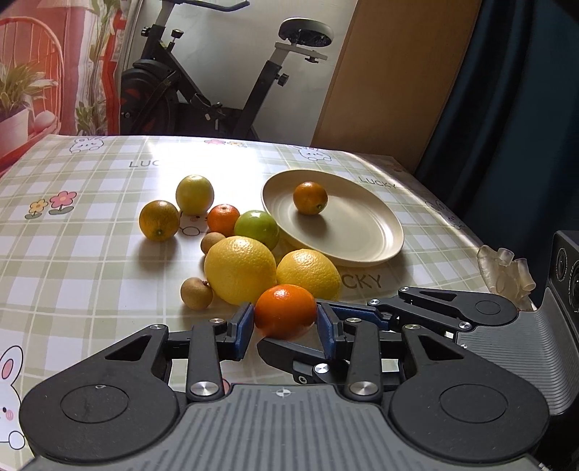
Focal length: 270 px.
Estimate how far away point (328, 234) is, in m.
0.327
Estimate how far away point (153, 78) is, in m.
0.909
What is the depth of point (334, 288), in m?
0.210
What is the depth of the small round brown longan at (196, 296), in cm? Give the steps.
Physical size ≈ 2.6 cm
Opposite edges: (196, 277), (196, 310)
Apparent size = 310 − 277 = 33 px
Distance from the camera = focal length × physical size ÷ apparent size = 270 × 2.6 ÷ 33 = 21.3 cm
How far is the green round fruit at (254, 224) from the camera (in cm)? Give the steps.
Physical size ≈ 4.3 cm
Opposite edges: (238, 218), (279, 235)
Apparent size = √((279 − 238)² + (235 − 218)²) = 44 px
Distance from the camera = focal length × physical size ÷ apparent size = 270 × 4.3 ÷ 44 = 26.4 cm
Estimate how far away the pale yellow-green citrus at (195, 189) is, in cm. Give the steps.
Physical size ≈ 4.7 cm
Opposite edges: (195, 174), (195, 216)
Apparent size = 216 − 174 = 42 px
Distance from the camera = focal length × physical size ÷ apparent size = 270 × 4.7 ÷ 42 = 30.2 cm
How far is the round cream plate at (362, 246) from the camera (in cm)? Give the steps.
Physical size ≈ 18.6 cm
Opposite edges: (261, 192), (403, 245)
Apparent size = √((403 − 261)² + (245 − 192)²) = 152 px
Distance from the camera = focal length × physical size ÷ apparent size = 270 × 18.6 ÷ 152 = 33.0 cm
